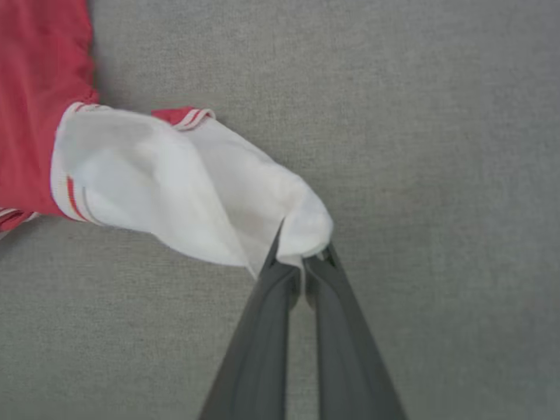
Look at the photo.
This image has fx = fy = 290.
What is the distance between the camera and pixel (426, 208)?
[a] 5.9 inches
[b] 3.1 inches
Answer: a
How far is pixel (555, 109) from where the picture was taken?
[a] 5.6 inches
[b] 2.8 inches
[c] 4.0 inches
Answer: a
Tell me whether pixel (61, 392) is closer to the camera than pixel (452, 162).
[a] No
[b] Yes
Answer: a
